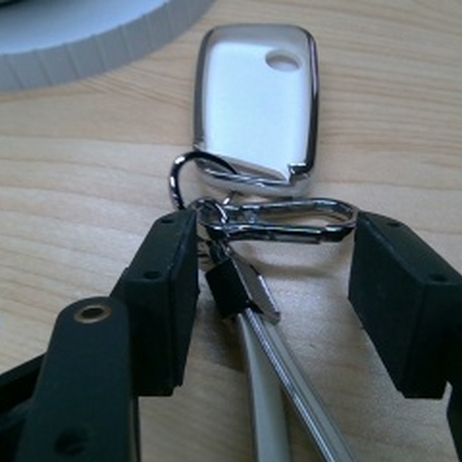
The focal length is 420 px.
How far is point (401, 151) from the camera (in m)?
0.139
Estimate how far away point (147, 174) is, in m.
0.134
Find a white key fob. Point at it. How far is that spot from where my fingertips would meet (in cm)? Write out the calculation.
Where the fingertips would meet: pixel (274, 255), depth ≈ 11.2 cm
White key fob: pixel (258, 74), depth ≈ 14.0 cm
Ahead = object depth − fingertip depth = 14.0 − 11.2 = 2.8 cm
Right of the fingertips ≈ -0.3 cm
Down from the fingertips ≈ -5.9 cm
Straight-line distance = √(ahead² + right² + down²) = √(2.8² + (-0.3)² + (-5.9)²) = 6.5 cm
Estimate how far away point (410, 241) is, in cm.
8.1
